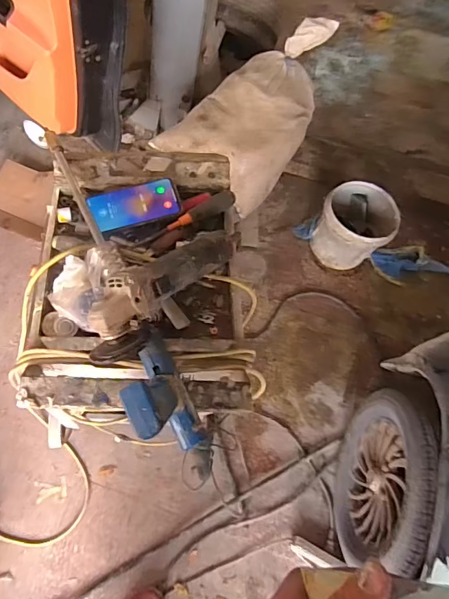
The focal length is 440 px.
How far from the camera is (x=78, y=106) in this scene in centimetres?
129.6

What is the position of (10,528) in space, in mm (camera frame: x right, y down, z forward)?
(-640, 676, 1295)

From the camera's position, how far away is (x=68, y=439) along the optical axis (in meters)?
1.403

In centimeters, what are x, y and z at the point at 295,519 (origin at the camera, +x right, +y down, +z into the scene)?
(20.0, 65.5, 145.0)

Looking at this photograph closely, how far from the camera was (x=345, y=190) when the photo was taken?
178.6 centimetres

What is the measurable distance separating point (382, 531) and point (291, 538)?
305mm

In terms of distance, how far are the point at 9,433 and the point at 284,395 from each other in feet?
3.073

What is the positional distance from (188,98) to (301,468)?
141.6 centimetres

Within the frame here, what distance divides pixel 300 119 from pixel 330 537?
4.306 ft

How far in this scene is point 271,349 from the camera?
5.560 ft

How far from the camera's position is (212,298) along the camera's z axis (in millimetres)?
748

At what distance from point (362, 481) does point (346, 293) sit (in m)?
0.716

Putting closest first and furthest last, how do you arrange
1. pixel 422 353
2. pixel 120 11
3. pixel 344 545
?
pixel 120 11
pixel 422 353
pixel 344 545

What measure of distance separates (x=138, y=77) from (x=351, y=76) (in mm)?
1177

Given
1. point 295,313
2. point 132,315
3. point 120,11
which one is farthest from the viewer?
point 295,313

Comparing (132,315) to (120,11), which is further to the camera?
(120,11)

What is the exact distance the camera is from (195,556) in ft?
4.431

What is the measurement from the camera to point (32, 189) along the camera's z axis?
170.7cm

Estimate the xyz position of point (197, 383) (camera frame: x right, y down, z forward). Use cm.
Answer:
(-4.4, 12.1, 67.2)

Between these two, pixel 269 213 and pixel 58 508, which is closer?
pixel 58 508

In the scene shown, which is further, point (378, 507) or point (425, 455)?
point (378, 507)

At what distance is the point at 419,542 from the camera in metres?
1.067

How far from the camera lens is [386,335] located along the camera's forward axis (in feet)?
5.859
